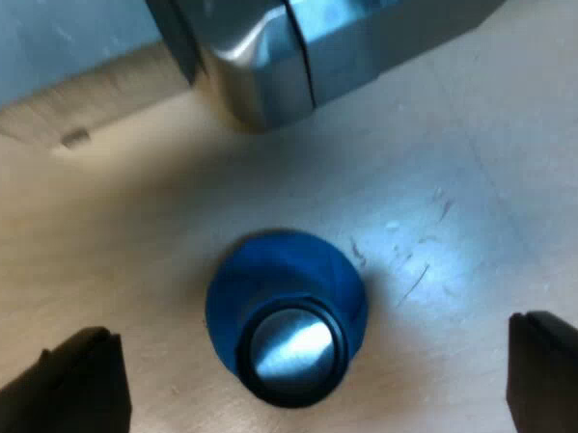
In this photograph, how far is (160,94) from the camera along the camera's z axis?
18.4 cm

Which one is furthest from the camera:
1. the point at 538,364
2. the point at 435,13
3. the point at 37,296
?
the point at 37,296

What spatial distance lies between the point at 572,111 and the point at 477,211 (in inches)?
1.86

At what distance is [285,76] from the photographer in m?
0.153

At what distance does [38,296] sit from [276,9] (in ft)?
0.386

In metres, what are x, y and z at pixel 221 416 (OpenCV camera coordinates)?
(-0.022, 0.065, 0.190)

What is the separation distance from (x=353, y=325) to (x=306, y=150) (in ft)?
0.194

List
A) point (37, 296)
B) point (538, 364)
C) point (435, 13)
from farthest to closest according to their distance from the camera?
point (37, 296), point (435, 13), point (538, 364)

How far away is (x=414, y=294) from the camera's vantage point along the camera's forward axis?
0.193 meters

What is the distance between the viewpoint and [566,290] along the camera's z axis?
0.195 metres

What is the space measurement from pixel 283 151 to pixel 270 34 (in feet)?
0.185

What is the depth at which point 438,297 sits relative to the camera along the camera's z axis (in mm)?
194

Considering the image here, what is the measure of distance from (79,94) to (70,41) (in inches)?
0.62

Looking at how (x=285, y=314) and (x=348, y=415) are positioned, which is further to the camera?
(x=348, y=415)

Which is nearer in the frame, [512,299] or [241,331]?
[241,331]

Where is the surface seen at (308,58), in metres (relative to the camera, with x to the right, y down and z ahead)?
(0.005, -0.040, 0.150)

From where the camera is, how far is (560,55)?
0.199 m

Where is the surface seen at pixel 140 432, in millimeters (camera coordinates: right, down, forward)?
(-48, 70, 188)

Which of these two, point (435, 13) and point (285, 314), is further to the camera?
point (435, 13)

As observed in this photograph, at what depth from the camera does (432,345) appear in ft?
0.633

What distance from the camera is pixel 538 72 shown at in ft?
0.652

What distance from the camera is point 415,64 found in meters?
0.198

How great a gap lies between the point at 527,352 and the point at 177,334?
0.115 m
